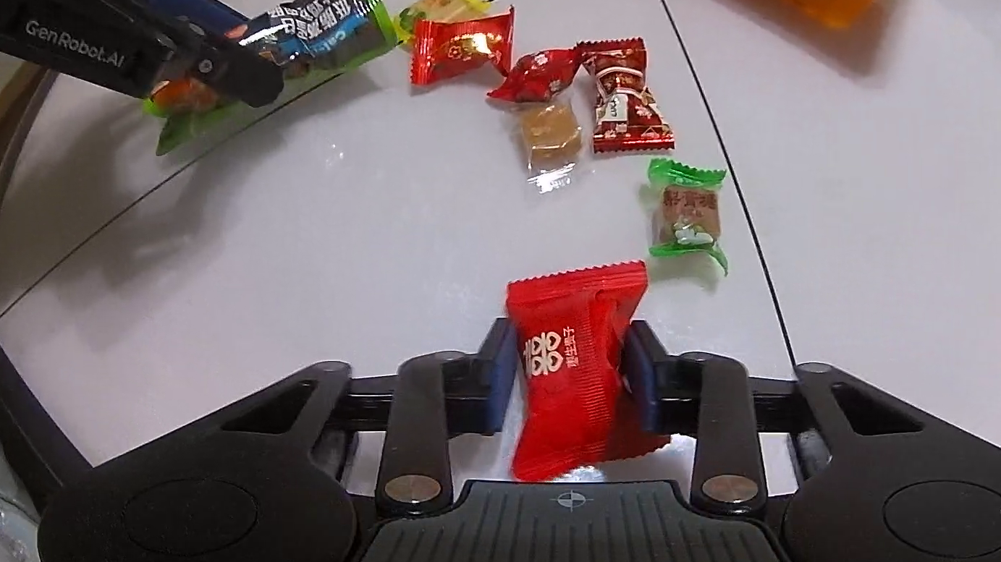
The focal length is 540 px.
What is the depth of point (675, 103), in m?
0.240
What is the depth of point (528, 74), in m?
0.206
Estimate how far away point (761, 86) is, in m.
0.250
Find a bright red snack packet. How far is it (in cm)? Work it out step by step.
Pixel: (545, 73)
Edge pixels: (531, 53), (536, 101)
Apparent size = √((536 − 531)² + (101 − 53)²) = 48 px
Actual size ≈ 1.9 cm
Distance from the camera = focal length × actual size ÷ apparent size = 540 × 1.9 ÷ 48 = 21.4 cm
